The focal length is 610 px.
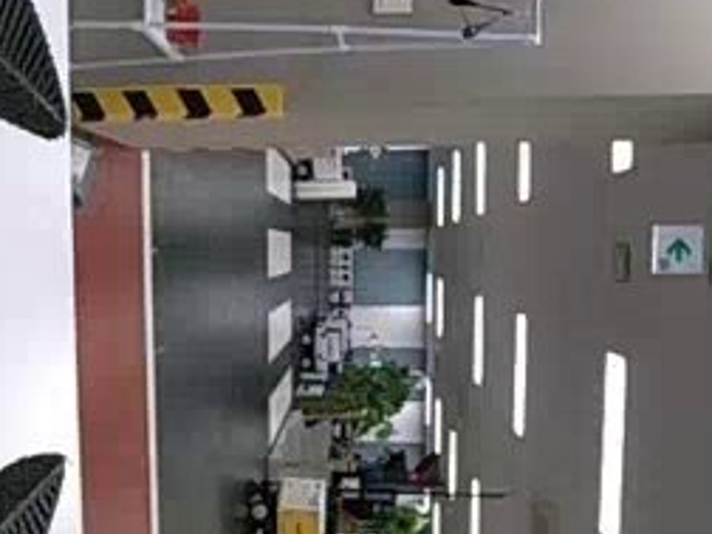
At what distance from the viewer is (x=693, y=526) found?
3.087 meters

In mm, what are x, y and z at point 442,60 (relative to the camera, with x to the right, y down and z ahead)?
(271, -660, 2016)

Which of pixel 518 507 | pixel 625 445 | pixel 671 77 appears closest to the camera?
pixel 671 77

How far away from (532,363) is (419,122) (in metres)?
4.344

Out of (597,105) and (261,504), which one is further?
(261,504)

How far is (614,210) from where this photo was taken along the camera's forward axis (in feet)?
13.620

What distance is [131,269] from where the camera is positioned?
288.0cm

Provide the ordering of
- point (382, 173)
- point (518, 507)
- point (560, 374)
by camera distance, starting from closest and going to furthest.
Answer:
point (560, 374) < point (518, 507) < point (382, 173)

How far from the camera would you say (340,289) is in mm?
10858

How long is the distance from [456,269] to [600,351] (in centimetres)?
551.1

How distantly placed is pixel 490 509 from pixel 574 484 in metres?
3.240

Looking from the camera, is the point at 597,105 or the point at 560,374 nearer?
the point at 597,105

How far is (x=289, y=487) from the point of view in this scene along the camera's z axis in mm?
5616

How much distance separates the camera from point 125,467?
108.88 inches

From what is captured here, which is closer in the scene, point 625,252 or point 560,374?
point 625,252

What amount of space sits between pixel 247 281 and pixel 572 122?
3.749 meters

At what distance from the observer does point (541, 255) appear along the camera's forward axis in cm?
588.8

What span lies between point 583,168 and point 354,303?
6.502 meters

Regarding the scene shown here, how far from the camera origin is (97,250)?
2.520 m

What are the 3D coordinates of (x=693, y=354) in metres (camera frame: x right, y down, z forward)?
(1.674, 0.441, 3.145)

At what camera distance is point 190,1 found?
1.910 m

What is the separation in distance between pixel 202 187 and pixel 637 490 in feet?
10.938

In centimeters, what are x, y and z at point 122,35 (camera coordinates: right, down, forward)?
(-76.4, -75.7, 197.5)
